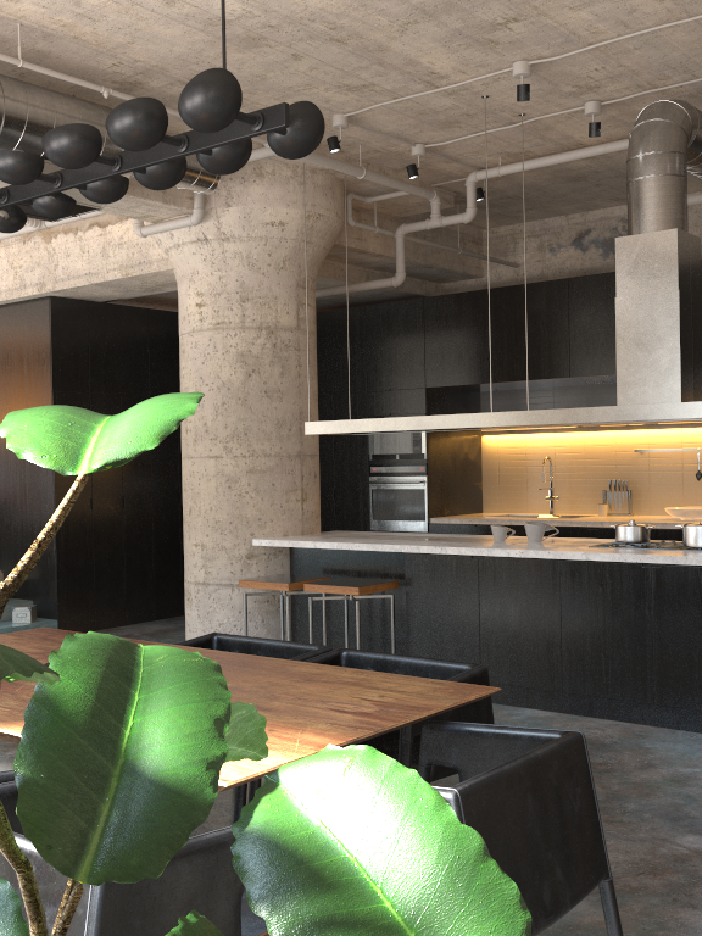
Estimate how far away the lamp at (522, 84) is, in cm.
624.9
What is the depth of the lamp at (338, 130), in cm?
715.0
